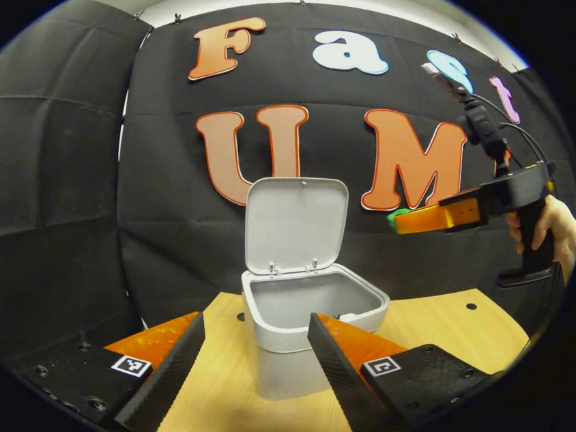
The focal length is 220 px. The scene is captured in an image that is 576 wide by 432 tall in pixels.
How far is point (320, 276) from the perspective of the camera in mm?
470

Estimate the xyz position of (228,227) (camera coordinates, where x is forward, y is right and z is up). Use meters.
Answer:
(0.675, -0.189, -0.042)

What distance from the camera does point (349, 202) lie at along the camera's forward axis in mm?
608

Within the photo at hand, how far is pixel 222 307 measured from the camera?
692mm

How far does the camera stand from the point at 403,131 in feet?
1.727

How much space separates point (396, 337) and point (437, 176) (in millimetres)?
576

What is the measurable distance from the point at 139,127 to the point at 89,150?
198 millimetres

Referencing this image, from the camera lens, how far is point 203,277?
743 millimetres

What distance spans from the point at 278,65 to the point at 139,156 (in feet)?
1.840

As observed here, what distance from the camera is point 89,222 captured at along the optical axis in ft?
1.561

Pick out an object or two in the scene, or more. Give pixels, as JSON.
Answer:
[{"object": "worktop", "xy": [433, 324]}]

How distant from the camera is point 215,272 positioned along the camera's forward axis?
29.04 inches

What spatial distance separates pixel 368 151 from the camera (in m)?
0.562

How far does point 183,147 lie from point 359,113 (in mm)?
543

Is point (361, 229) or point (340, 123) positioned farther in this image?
point (361, 229)

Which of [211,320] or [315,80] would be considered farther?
[211,320]

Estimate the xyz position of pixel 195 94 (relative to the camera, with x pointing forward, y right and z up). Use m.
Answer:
(0.552, -0.279, 0.445)

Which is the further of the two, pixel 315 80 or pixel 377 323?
pixel 315 80
